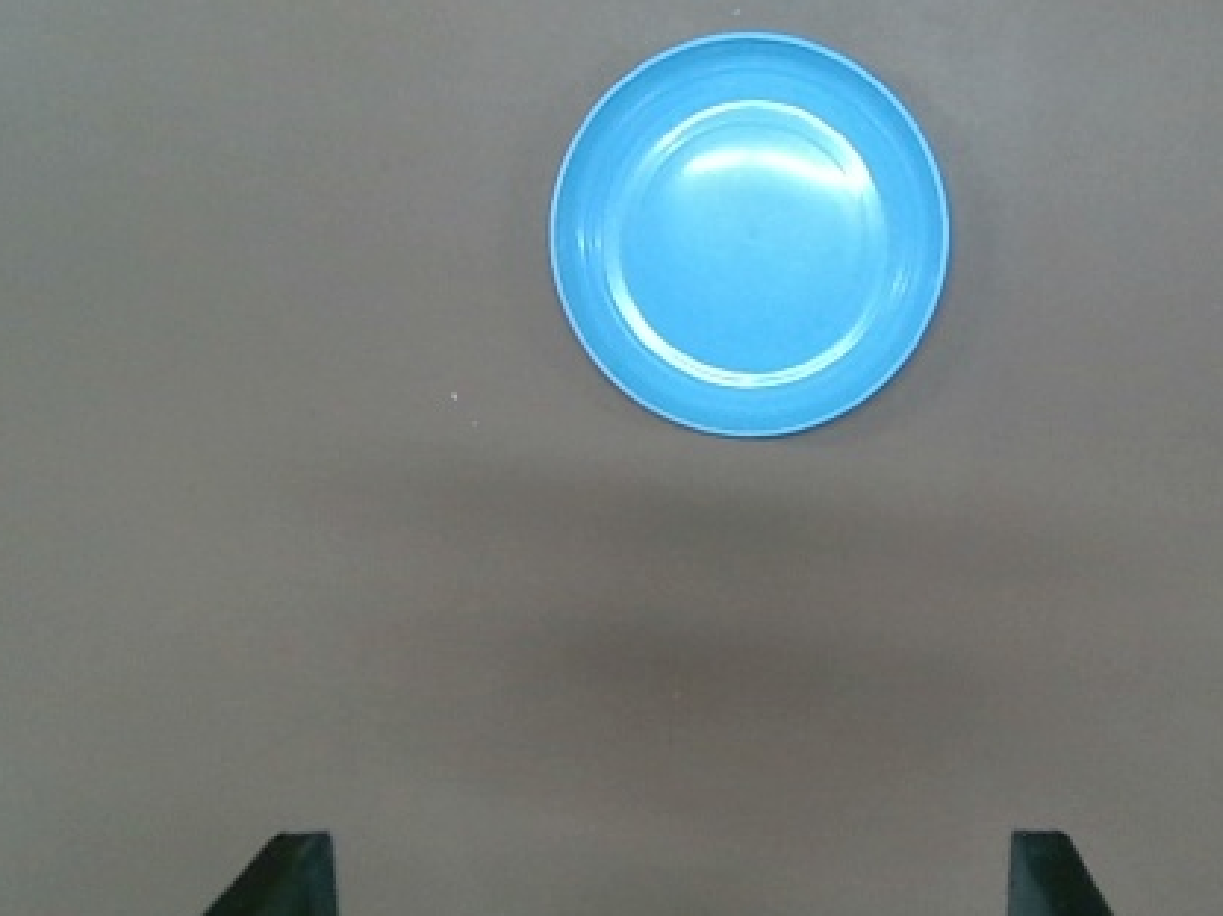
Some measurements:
**Question:** Find the true width of the blue plate. (Unit: millimetres)
**Answer:** 196

**Question:** How far is the blue plate from me, looking through this camera? (Unit: millimetres)
**Answer:** 575

